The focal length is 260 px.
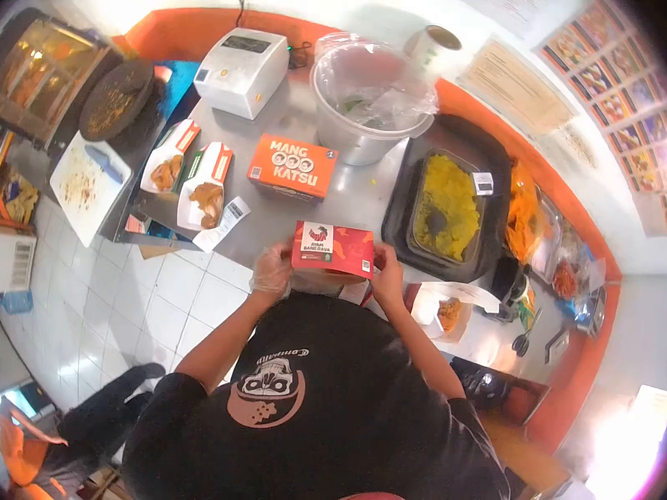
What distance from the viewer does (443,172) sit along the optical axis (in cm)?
64.4

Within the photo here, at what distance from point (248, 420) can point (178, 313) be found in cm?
154.5

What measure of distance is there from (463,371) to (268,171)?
1537 mm

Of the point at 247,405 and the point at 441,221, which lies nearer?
the point at 247,405

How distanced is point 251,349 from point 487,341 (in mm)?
728

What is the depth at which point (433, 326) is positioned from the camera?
24.95 inches

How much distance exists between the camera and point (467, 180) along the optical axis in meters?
0.64

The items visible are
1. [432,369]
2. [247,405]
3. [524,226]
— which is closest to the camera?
[247,405]

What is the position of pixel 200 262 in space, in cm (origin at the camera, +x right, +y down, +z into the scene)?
(-79.6, 7.7, 138.2)

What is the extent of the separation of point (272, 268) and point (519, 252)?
69.0 cm

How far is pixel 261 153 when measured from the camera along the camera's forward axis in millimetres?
504

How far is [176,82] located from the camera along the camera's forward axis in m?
0.60

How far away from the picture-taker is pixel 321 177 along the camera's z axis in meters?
0.52

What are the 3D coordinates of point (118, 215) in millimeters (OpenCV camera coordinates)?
(-646, -108, 562)

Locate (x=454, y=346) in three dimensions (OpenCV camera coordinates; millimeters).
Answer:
(374, 293, 678)

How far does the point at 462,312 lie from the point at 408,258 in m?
0.23

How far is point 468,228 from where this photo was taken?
63.4 cm

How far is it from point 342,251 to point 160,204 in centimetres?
51.0

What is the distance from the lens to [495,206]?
64.1 cm

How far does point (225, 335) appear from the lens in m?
0.43

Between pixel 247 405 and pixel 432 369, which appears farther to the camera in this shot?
pixel 432 369

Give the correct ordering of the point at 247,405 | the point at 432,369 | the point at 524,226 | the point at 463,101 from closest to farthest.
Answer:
the point at 247,405
the point at 432,369
the point at 463,101
the point at 524,226

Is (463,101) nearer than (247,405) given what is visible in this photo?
No
